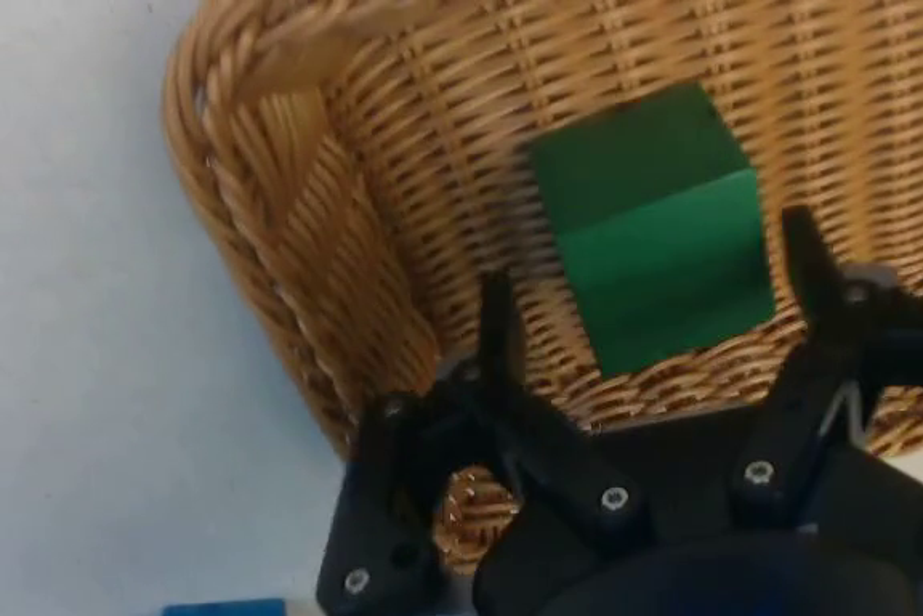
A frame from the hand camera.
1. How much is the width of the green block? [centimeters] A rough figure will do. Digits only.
5
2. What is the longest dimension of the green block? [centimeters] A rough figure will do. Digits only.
7
